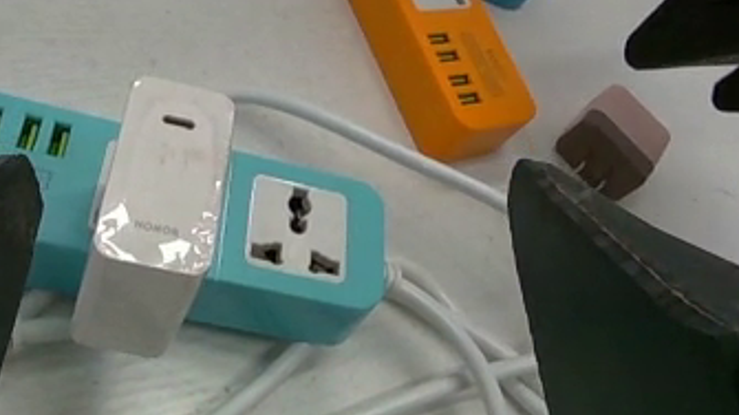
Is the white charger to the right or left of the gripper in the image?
left

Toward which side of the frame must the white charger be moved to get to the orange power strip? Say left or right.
right

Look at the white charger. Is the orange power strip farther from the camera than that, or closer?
farther

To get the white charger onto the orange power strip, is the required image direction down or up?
up

